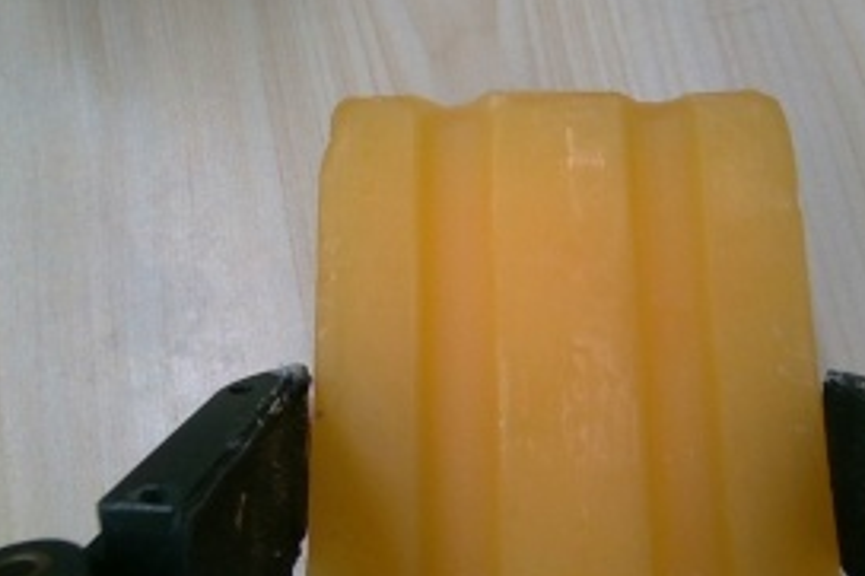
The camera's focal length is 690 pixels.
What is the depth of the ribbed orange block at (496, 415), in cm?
8.4
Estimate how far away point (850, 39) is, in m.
0.20
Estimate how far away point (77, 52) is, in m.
0.20
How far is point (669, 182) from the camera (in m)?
0.10
